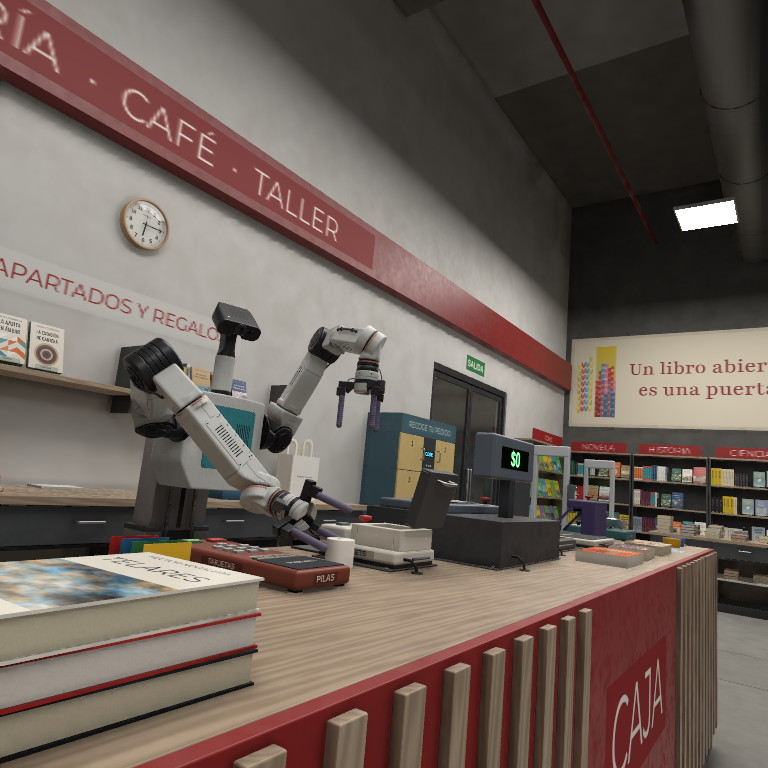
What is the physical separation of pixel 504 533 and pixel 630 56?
7.244 meters

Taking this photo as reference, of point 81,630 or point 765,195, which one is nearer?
point 81,630

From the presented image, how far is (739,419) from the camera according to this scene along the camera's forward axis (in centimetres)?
830.4

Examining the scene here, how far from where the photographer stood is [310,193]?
4493mm

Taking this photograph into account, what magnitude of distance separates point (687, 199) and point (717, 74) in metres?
4.778

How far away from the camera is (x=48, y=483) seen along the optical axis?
2.982m

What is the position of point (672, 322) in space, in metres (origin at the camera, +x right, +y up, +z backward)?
(4.533, 0.966, -9.079)

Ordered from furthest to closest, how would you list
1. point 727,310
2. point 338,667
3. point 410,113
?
point 727,310, point 410,113, point 338,667

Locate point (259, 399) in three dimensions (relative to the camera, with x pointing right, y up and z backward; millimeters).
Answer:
(-901, -112, -4181)

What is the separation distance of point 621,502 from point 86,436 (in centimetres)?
805.9

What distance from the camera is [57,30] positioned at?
9.663ft

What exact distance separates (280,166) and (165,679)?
167.09 inches

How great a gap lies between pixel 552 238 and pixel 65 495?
28.380 feet

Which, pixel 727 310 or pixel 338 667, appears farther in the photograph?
pixel 727 310

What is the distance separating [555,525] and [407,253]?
4266 mm

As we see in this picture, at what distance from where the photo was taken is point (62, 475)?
304.0 centimetres

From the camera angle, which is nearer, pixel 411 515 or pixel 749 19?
pixel 411 515

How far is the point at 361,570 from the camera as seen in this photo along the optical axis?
120.1 cm

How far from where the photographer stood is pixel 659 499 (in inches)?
342.64

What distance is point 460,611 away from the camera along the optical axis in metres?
0.894

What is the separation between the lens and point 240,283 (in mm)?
4056

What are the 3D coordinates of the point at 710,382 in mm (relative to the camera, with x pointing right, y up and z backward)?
(4861, 22, -8602)

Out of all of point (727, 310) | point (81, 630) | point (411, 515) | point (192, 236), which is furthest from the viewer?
point (727, 310)
